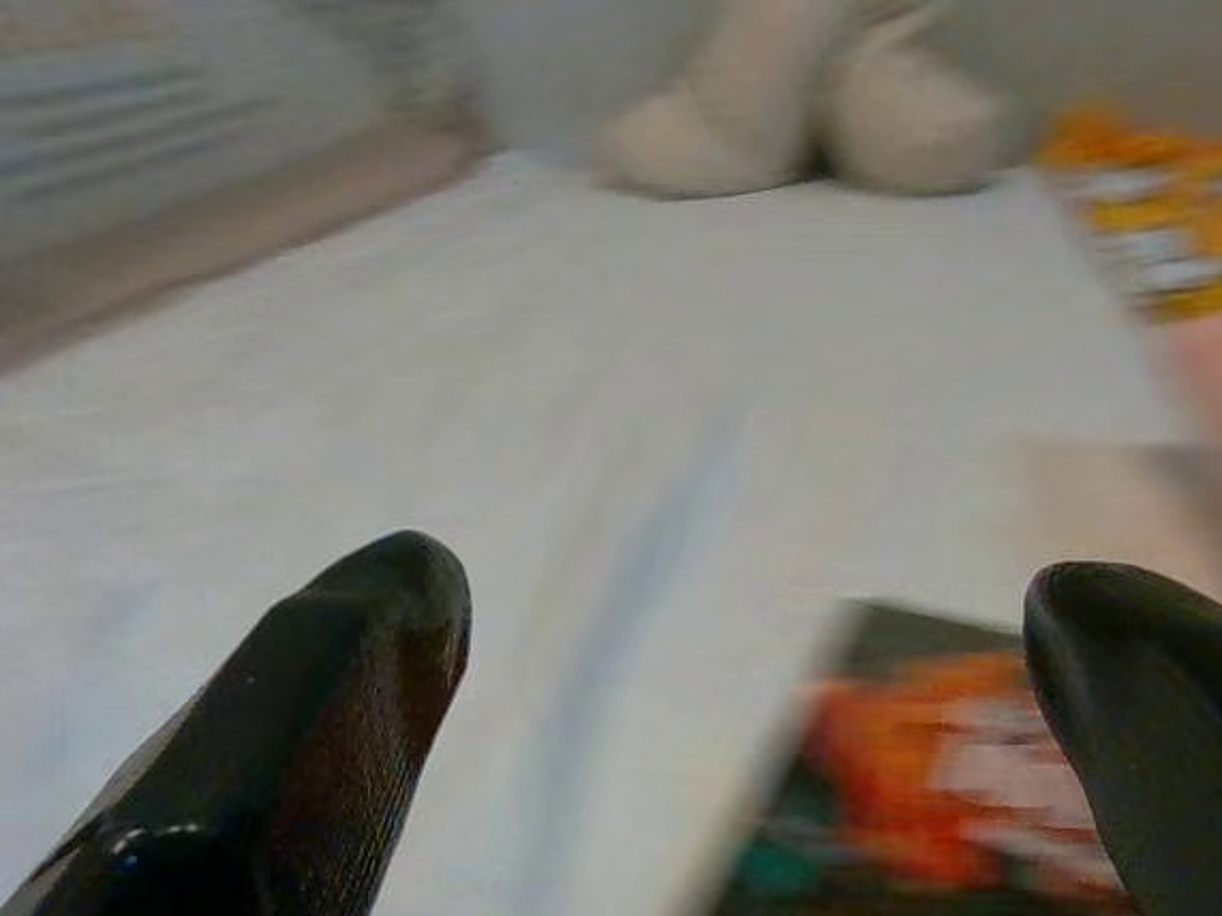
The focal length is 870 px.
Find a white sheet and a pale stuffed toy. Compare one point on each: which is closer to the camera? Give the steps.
White sheet: at (681, 426), depth ≈ 49.7 cm
Pale stuffed toy: at (792, 75), depth ≈ 92.0 cm
Depths: 49.7 < 92.0
Answer: white sheet
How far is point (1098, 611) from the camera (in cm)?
8.6
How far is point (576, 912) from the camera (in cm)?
24.9
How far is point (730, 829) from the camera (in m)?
0.27
